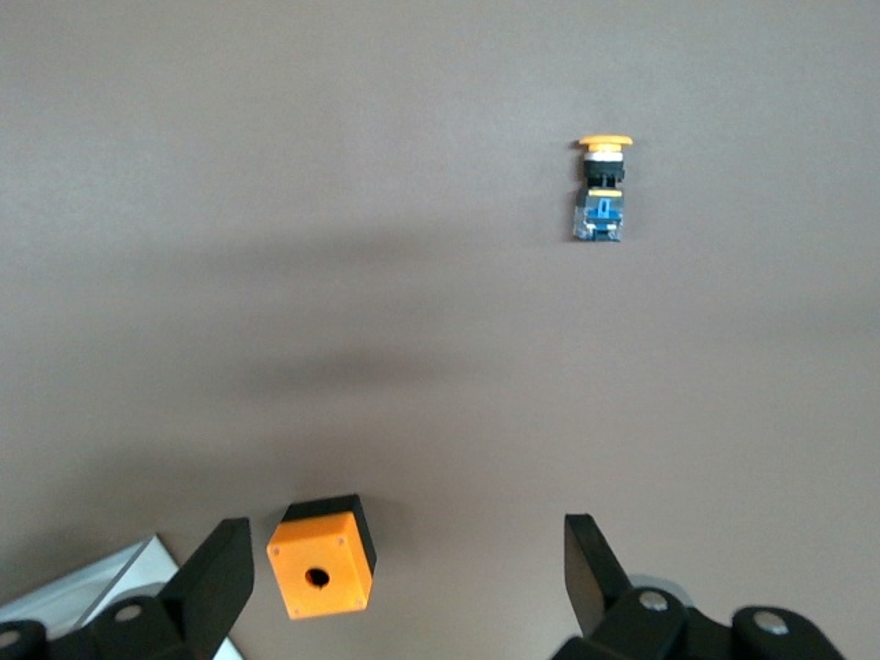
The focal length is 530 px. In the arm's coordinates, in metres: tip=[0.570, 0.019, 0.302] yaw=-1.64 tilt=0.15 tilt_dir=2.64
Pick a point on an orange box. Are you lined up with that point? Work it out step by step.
Orange box: pixel (322, 553)
Where the gripper would land: (448, 314)
Error right in the picture: about -0.108 m
Error up in the picture: about -0.197 m
Picture right, in the arm's axes = (cos(yaw), sin(yaw)) = (cos(-1.64), sin(-1.64)) = (-0.069, -0.998)
Picture up, in the arm's axes = (-sin(yaw), cos(yaw)) = (0.998, -0.069)
Move = error right * picture right + error up * picture up = -0.108 * (-0.069, -0.998) + (-0.197) * (0.998, -0.069) = (-0.189, 0.121) m
Goal = tip + move = (0.570, 0.019) + (-0.189, 0.121) = (0.381, 0.140) m
Distance to move = sqrt((-0.189)^2 + 0.121^2) = 0.224 m
Lined up (within 0.02 m)? 0.224 >= 0.02, so no
